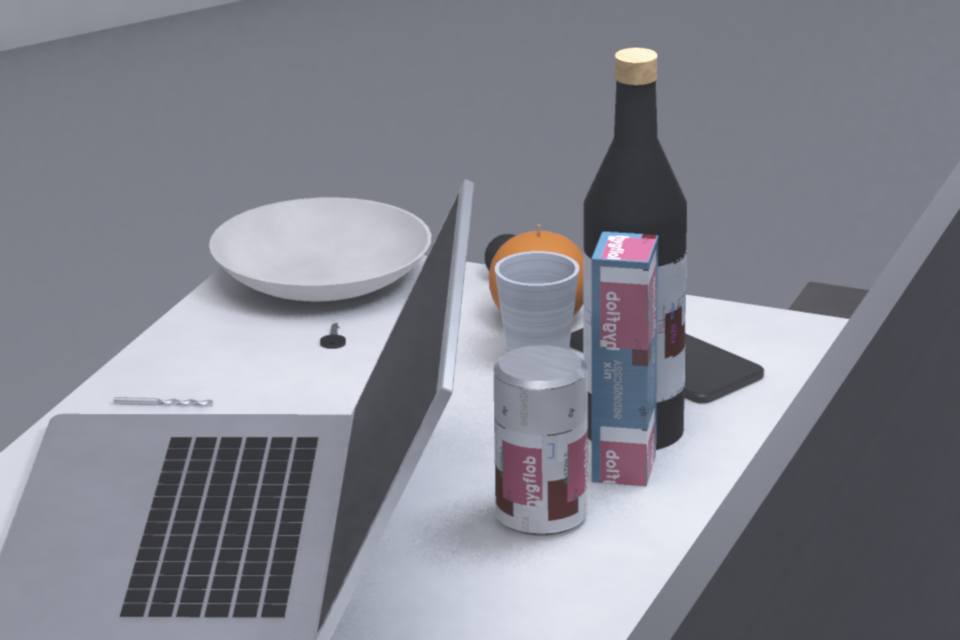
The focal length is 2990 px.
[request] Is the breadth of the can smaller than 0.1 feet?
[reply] No.
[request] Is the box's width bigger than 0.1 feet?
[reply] Yes.
